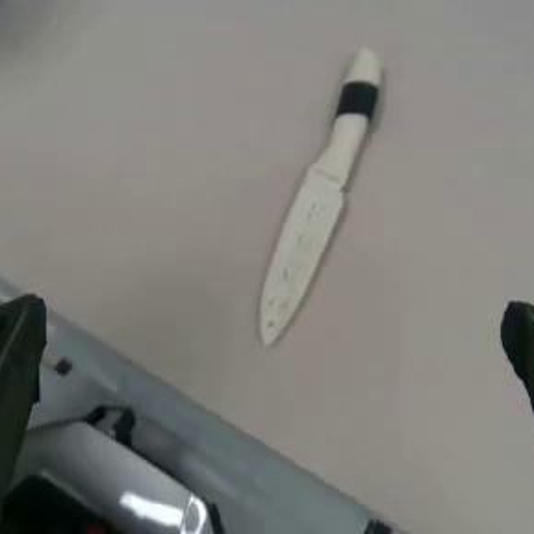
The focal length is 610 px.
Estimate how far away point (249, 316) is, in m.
0.322
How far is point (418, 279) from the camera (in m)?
0.320
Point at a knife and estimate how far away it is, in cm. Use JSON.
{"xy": [316, 210], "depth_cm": 33.2}
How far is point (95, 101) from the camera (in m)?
0.379
